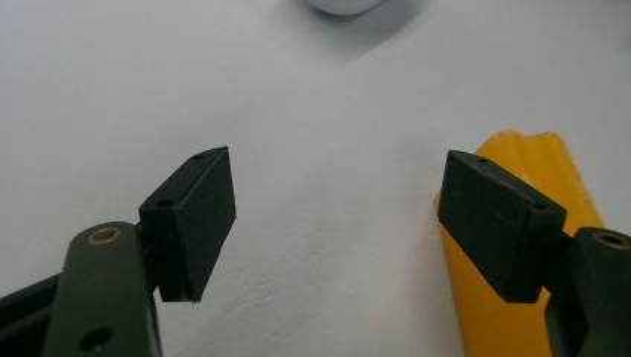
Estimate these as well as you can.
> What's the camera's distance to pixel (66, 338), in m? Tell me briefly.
The distance from the camera to pixel (66, 338) is 0.048 m.
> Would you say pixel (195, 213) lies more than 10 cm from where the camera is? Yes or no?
No
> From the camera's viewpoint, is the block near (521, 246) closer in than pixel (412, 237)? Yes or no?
Yes
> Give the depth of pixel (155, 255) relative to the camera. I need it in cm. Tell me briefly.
Pixel (155, 255) has a depth from the camera of 7.5 cm.
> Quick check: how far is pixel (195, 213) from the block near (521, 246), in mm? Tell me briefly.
The distance from pixel (195, 213) to the block near (521, 246) is 79 mm.
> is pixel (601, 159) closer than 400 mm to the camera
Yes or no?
Yes
